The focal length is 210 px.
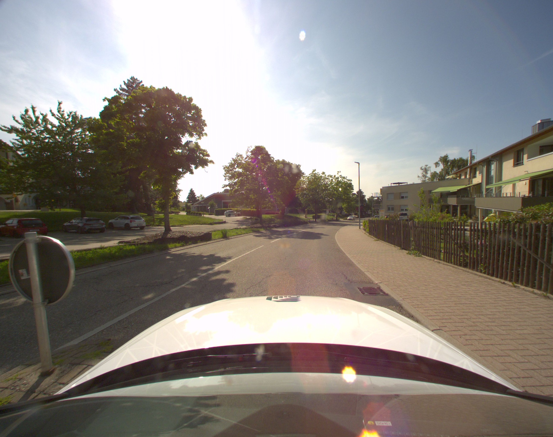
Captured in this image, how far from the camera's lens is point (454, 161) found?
54.4 meters

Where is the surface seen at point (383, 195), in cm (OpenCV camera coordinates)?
(2627, -554, 5276)

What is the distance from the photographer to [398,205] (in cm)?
4898

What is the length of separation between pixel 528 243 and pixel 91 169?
1256 inches

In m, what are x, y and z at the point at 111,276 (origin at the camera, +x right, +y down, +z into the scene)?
(-4.67, 1.60, 5.71)

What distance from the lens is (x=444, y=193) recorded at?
40328 millimetres

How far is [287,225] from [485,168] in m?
28.2

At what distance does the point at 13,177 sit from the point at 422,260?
34.2m

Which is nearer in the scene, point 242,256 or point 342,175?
point 242,256

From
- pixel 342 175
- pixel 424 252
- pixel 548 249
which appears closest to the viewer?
pixel 548 249

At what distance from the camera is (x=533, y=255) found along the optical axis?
3706 mm

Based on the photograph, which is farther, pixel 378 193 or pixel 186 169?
pixel 378 193

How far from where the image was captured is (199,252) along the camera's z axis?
937cm

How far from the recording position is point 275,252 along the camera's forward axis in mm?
9169

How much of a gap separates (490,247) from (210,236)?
13.5 meters

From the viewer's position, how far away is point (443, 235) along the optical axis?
20.1 feet

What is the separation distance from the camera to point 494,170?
25403mm

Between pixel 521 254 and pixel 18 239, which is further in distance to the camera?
pixel 18 239

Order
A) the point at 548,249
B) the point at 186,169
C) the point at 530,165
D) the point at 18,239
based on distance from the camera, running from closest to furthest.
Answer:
the point at 548,249, the point at 186,169, the point at 18,239, the point at 530,165

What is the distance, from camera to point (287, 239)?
14.4 metres

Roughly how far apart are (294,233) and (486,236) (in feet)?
51.2

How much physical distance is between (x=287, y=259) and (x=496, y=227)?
565cm

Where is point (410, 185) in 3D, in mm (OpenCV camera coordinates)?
(28951, -6947, 45960)
